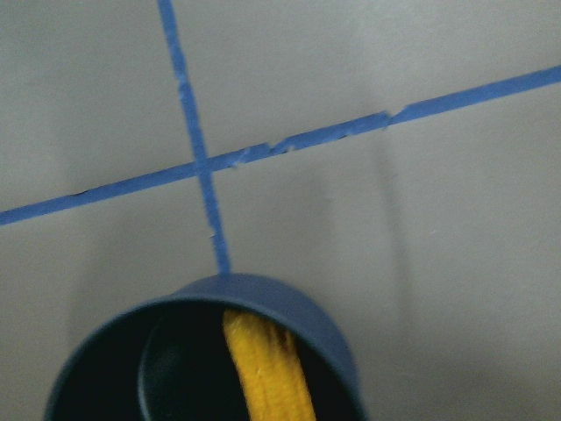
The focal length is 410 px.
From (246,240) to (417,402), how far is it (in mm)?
157

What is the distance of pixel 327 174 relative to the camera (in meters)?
0.270

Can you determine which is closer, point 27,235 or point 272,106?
point 272,106

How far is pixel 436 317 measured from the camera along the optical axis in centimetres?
26.5

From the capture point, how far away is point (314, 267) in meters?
0.275

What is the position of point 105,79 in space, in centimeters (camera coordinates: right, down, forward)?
(-12.6, -9.3, 28.9)

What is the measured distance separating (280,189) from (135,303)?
135mm

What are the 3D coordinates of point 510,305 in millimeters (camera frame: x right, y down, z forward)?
(146, 61, 258)

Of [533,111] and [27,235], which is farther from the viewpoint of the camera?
[27,235]

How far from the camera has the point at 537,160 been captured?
252mm

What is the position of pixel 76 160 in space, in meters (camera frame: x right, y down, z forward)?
(-0.149, -0.035, 0.295)

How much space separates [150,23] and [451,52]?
20.4cm

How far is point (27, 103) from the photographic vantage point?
299mm

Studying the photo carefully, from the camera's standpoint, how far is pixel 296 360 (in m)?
0.267

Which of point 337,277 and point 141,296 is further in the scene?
point 141,296

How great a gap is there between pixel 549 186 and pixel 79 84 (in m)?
0.324

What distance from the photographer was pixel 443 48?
25.7 centimetres

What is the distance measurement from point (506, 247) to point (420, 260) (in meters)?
0.053

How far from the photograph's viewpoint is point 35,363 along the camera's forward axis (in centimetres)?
30.7

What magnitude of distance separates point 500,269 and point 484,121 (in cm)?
9.5

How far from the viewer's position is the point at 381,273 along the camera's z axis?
10.57 inches
